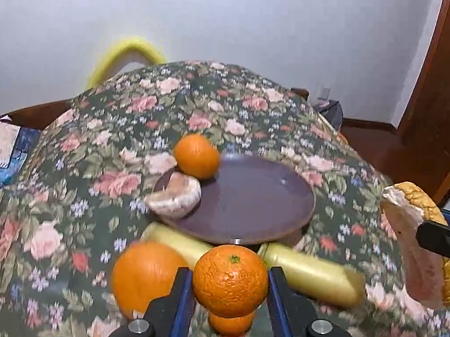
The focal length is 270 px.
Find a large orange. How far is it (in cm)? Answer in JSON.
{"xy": [230, 277], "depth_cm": 10.5}
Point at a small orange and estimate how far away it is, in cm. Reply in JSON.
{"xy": [198, 157], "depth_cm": 33.3}
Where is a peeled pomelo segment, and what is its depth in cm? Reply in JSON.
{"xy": [176, 202], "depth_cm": 27.3}
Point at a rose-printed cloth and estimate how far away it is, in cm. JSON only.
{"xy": [26, 261], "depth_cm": 20.4}
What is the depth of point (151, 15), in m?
1.074
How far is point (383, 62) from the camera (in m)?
1.611
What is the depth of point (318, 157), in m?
0.461
